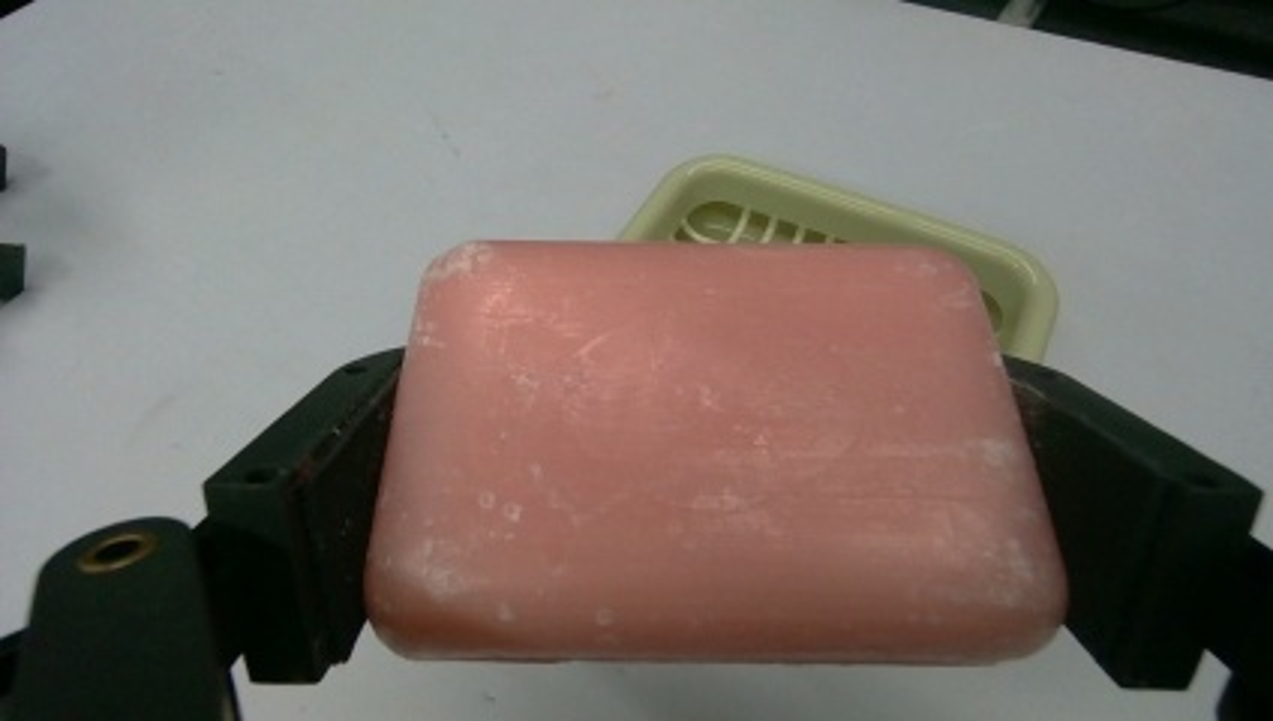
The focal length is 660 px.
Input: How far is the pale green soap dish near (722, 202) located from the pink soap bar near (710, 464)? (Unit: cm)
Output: 16.6 cm.
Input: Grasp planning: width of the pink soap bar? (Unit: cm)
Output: 4.9 cm.
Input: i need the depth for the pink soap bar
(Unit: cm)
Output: 7.1 cm.
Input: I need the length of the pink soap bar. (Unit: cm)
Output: 7.2 cm.
